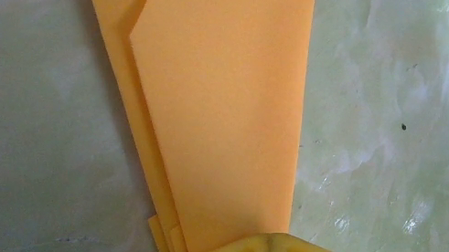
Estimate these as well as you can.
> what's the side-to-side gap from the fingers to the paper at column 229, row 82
left: 0.3 inches
